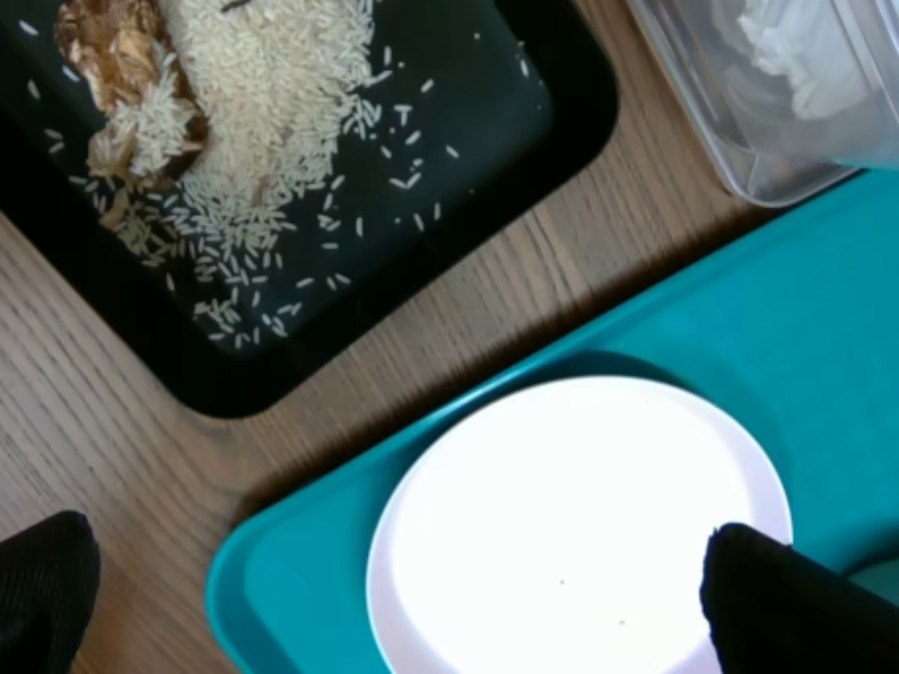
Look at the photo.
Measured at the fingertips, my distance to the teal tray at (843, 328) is 26.5 centimeters.
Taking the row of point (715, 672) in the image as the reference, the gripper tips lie above it.
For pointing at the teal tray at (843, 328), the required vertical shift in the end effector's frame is down.
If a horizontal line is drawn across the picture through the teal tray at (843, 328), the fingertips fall below it.
